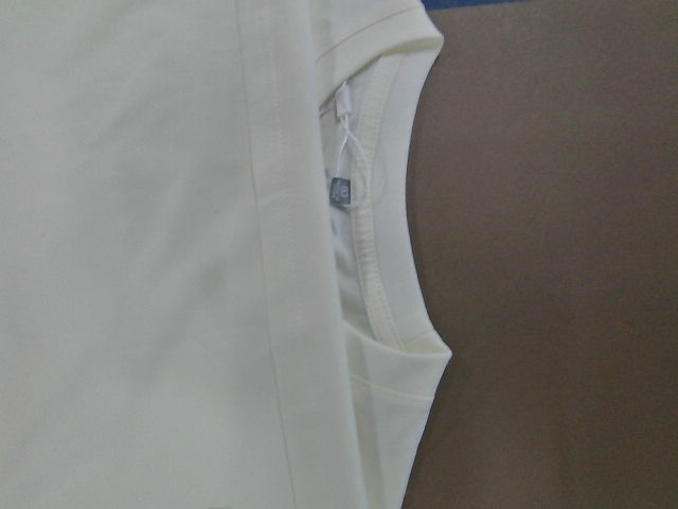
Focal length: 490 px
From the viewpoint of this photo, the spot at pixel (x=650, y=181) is 24.0 centimetres away.
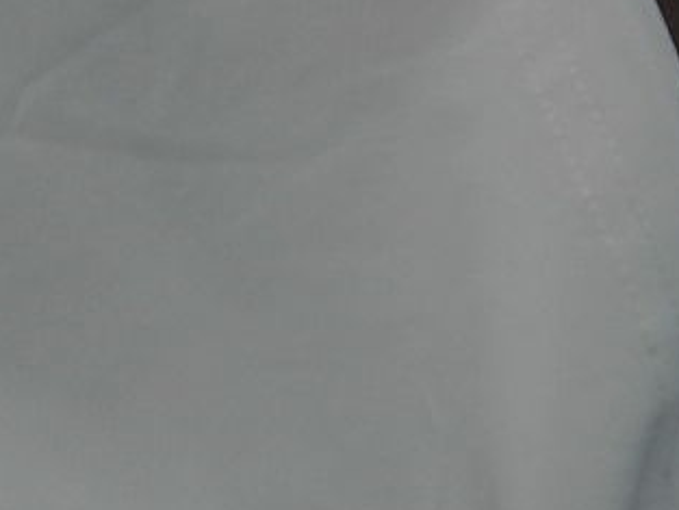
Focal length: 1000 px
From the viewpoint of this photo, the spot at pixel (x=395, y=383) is 17.5 centimetres away.
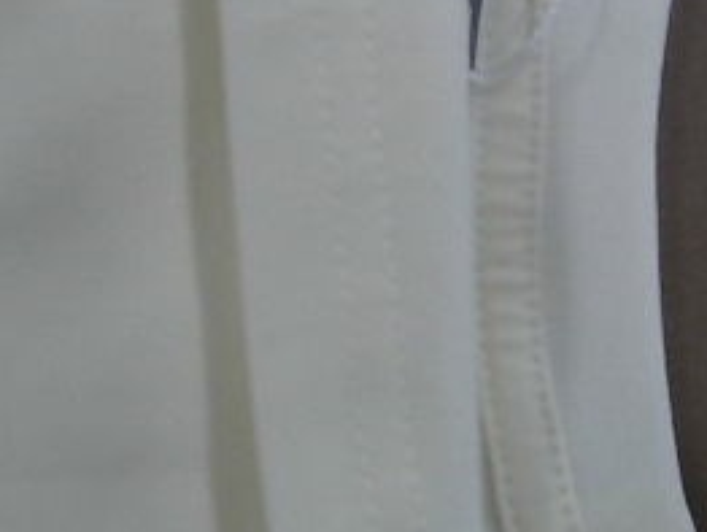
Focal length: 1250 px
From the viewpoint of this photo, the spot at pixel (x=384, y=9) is 17.3 centimetres away.
